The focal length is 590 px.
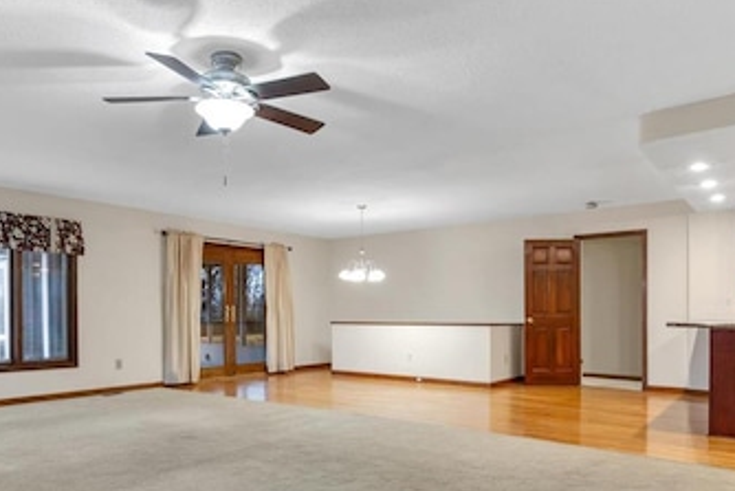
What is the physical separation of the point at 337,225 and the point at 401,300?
1874 millimetres

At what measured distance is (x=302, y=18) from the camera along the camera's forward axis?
10.0ft

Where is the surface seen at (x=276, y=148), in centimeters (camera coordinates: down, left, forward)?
(-83, 84, 537)

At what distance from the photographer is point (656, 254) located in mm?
8302

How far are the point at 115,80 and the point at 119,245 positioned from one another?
461 cm

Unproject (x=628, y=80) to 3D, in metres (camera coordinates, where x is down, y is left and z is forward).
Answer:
(-0.99, -1.58, 4.04)

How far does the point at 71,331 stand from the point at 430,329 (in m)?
5.05

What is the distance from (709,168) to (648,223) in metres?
3.04

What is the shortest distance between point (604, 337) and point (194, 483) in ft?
25.8

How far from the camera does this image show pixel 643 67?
12.6 ft

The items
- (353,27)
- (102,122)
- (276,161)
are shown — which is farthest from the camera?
(276,161)

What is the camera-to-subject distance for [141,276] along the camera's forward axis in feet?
26.4

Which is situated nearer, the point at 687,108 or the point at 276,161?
the point at 687,108

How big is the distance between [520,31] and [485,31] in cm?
18

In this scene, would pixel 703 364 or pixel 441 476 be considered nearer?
pixel 441 476

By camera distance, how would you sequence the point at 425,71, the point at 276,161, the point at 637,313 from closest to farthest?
the point at 425,71, the point at 276,161, the point at 637,313

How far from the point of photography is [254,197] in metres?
7.46

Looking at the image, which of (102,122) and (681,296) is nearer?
(102,122)

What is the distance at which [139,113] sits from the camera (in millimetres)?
4327

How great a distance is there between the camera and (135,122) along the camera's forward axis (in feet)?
14.7

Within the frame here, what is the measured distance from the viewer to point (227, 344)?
30.7 feet

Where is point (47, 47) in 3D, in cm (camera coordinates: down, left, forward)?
(-107, 176, 322)

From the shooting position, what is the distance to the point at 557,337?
8.93m
